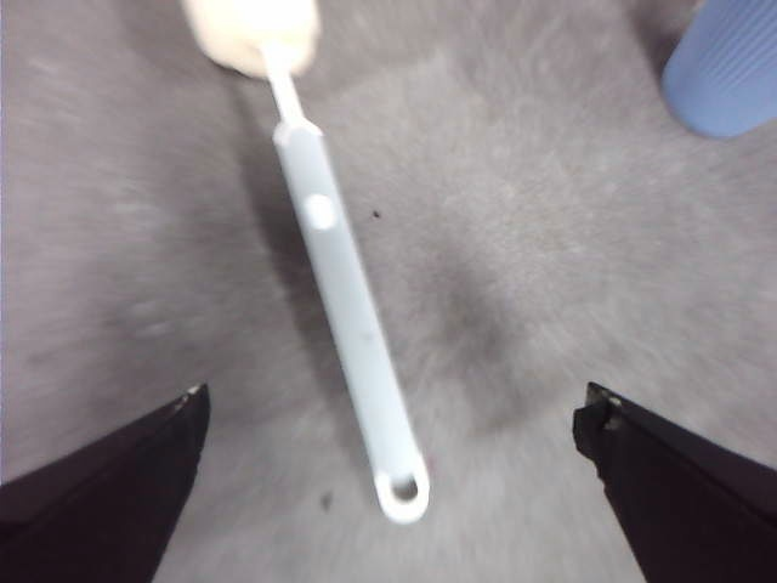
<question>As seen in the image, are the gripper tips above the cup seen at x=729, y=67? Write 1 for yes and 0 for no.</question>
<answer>0.</answer>
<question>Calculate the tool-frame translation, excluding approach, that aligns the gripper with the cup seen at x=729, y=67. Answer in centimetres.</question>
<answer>Shift 14.6 centimetres right and 7.9 centimetres up.</answer>
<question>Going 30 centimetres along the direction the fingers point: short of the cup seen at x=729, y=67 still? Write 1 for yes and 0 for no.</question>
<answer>0</answer>
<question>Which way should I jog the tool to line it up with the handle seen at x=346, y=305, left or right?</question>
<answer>Easy: left.</answer>
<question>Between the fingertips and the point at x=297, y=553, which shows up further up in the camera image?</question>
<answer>In the camera image, the fingertips appear further up.</answer>
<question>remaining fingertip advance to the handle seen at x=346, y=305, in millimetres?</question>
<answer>That'd be 83 millimetres.</answer>
